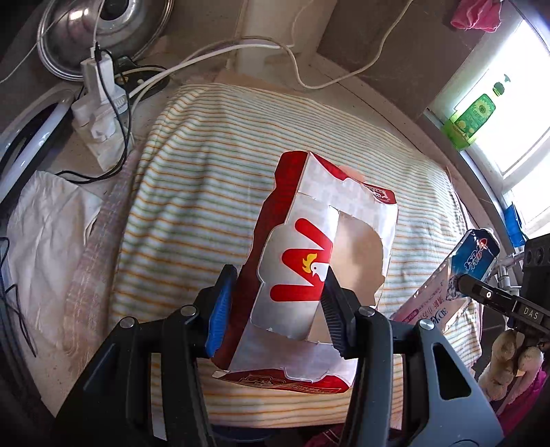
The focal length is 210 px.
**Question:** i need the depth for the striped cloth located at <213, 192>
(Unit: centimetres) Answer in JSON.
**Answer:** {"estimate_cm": 19.7}

